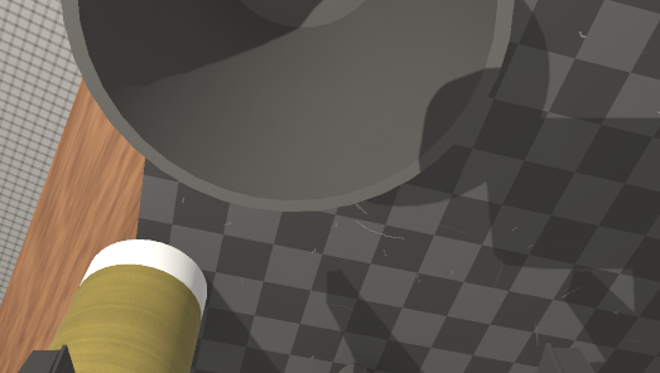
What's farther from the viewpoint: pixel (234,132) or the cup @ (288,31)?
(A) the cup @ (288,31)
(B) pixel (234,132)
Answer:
A
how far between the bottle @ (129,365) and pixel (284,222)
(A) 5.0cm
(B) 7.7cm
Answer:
B
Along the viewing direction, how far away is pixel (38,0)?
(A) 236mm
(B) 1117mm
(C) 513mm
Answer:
B
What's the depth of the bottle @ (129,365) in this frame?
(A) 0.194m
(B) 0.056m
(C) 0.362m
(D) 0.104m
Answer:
A
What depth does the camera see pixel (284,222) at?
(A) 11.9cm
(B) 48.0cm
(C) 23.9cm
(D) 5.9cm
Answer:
C
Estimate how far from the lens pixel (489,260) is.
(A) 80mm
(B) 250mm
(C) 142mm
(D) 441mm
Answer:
B
